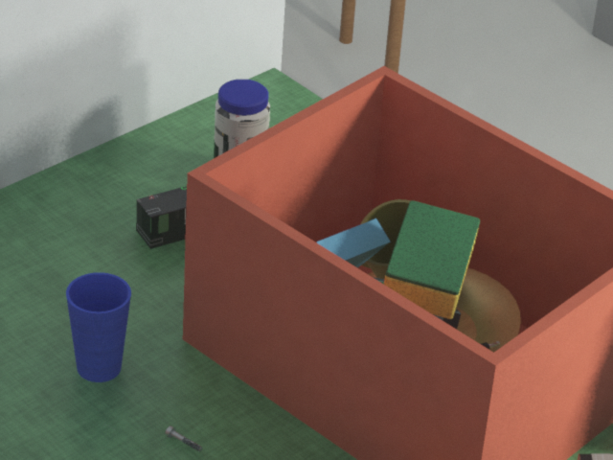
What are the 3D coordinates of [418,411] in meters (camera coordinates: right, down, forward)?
(0.107, 0.174, 1.920)

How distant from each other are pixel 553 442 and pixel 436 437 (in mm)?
143

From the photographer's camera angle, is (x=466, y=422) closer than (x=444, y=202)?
Yes

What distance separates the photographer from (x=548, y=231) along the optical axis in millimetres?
2112

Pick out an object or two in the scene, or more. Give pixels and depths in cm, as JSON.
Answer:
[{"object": "cup", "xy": [99, 324], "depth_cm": 203.2}, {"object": "sponge", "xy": [432, 257], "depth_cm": 197.2}]

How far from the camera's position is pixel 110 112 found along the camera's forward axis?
2416 millimetres

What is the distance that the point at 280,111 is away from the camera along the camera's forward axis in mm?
2511

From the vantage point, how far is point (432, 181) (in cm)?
220.6

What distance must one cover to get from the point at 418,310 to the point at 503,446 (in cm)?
15.9

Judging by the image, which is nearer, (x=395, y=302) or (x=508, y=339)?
(x=395, y=302)

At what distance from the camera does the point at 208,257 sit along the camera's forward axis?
205.6 centimetres

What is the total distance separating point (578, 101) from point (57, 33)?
192.2cm

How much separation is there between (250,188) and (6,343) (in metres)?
0.31

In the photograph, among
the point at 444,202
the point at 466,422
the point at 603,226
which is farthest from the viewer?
the point at 444,202

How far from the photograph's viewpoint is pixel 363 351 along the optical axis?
6.366 ft

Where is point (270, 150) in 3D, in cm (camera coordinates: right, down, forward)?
(-3.7, -8.2, 209.0)

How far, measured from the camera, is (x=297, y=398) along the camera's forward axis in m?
2.05

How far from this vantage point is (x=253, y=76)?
257.0 centimetres
